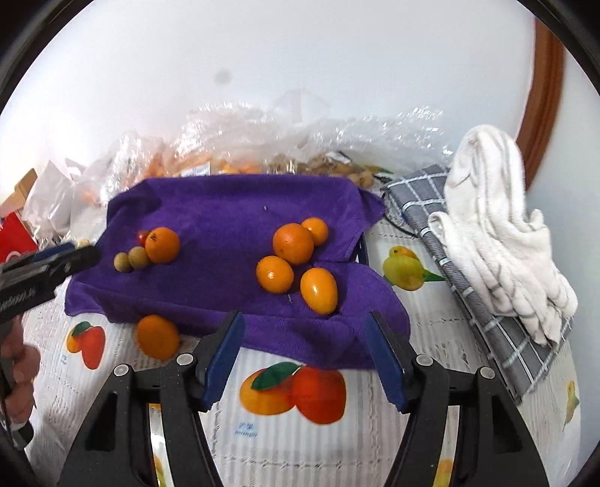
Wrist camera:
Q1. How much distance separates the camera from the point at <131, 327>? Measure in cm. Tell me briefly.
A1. The point at <131, 327> sits about 18.1 centimeters away.

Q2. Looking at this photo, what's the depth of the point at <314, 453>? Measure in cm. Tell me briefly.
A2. Depth: 12.4 centimeters.

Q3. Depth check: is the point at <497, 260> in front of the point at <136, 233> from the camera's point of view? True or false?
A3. True.

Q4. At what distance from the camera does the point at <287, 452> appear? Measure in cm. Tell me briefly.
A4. Roughly 12.4 centimeters.

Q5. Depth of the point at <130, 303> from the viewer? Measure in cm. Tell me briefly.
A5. 16.3 centimeters.

